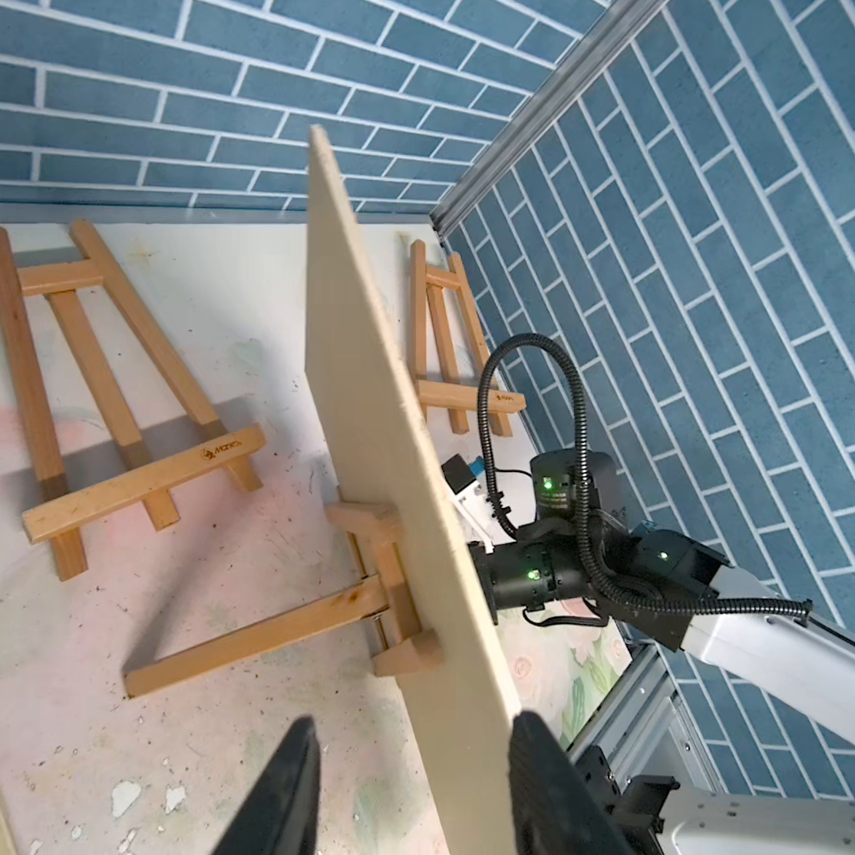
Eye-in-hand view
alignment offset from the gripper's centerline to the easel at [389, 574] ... Left: 1.7 cm, then down: 14.1 cm.
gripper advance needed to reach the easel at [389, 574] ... 19.6 cm.
